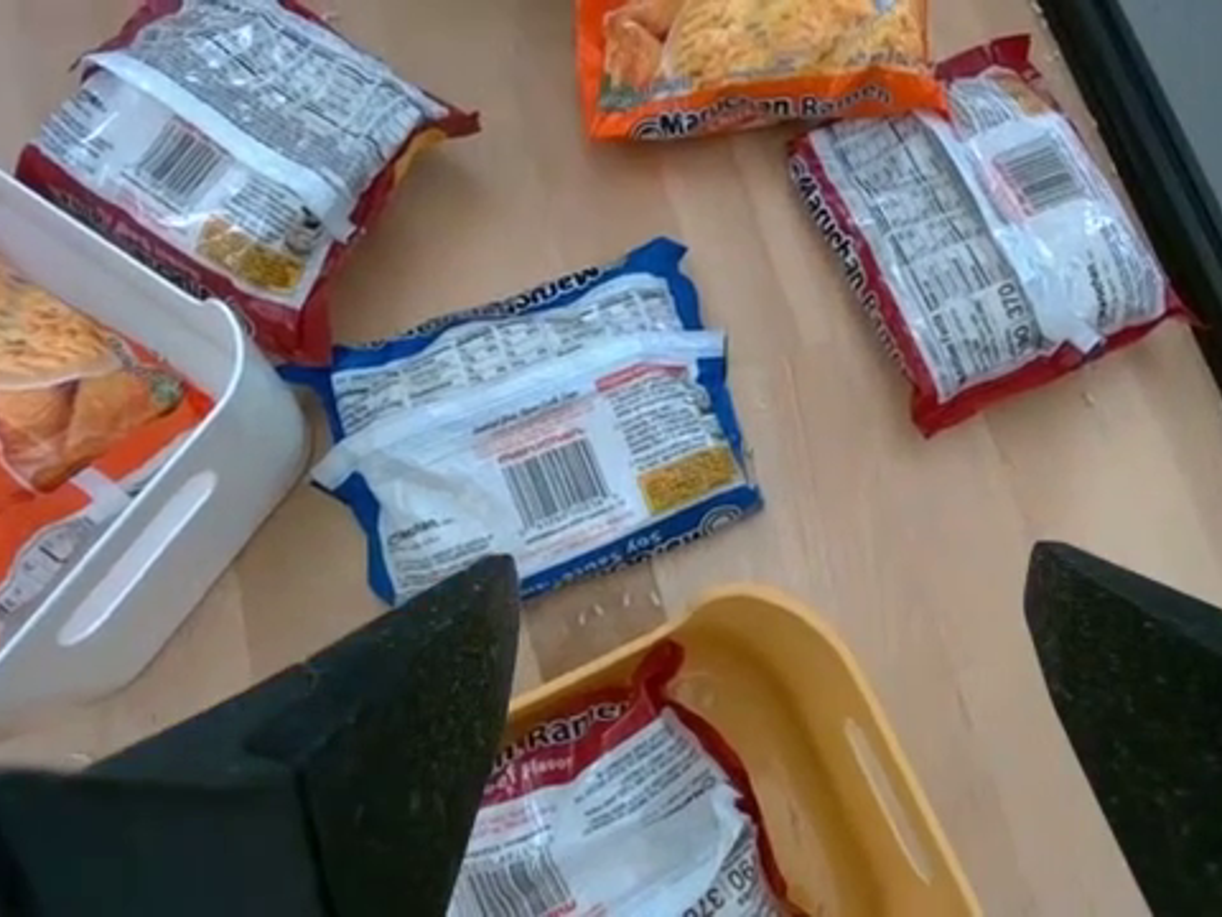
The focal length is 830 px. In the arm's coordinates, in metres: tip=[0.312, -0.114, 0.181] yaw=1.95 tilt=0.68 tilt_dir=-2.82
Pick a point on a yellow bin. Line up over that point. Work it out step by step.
Yellow bin: at (775, 683)
Spot straight below the gripper: (694, 678)
Gap right in the image ≈ 0.026 m
Gap up in the image ≈ -0.003 m
Image right, in the arm's axes = (cos(yaw), sin(yaw)) = (cos(1.95), sin(1.95)) = (-0.370, 0.929)
Image up, in the arm's axes = (-sin(yaw), cos(yaw)) = (-0.929, -0.370)
Move = gap right * image right + gap up * image up = 0.026 * (-0.370, 0.929) + (-0.003) * (-0.929, -0.370) = (-0.007, 0.025) m
New position = tip + move = (0.312, -0.114) + (-0.007, 0.025) = (0.305, -0.089) m
Distance to move = sqrt((-0.007)^2 + 0.025^2) = 0.026 m
Lined up already (within 0.02 m)? 0.026 >= 0.02, so no
